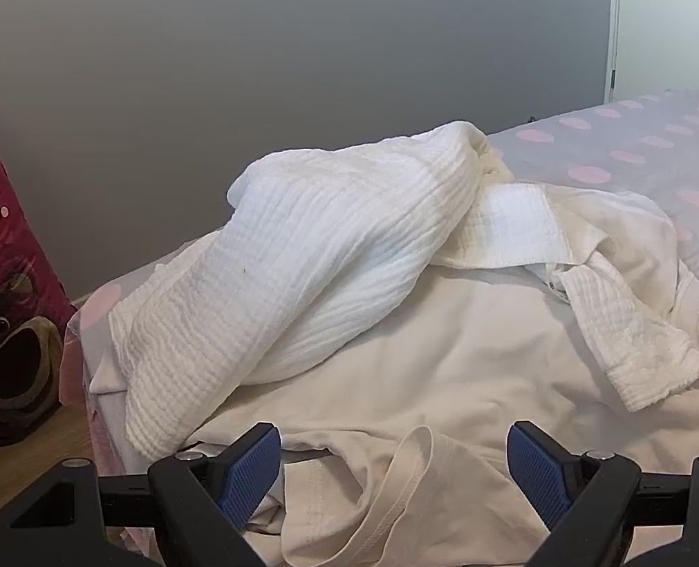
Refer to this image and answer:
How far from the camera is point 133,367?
0.378 meters

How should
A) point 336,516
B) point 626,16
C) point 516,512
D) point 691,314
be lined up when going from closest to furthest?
point 336,516 → point 516,512 → point 691,314 → point 626,16

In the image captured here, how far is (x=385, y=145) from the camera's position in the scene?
377 millimetres

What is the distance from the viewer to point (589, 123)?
3.143ft

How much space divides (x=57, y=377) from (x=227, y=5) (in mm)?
1085

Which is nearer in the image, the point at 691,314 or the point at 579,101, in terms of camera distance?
the point at 691,314

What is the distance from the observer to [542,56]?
2.092 m

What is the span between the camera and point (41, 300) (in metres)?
1.008

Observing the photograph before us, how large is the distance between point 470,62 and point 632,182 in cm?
139.2

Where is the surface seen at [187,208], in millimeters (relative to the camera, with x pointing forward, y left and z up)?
(1542, 502, 234)

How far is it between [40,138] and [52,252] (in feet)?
1.098

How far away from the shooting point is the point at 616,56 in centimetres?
234.4

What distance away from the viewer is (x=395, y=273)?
0.990 ft

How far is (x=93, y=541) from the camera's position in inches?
2.51

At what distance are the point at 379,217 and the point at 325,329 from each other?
72 millimetres

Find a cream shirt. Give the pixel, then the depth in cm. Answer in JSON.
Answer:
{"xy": [463, 359], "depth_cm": 31.1}

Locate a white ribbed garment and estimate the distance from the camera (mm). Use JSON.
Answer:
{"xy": [324, 262], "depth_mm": 297}

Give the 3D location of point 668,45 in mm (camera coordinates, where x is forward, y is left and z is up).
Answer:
(2061, -1566, 1236)

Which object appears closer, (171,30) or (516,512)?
(516,512)
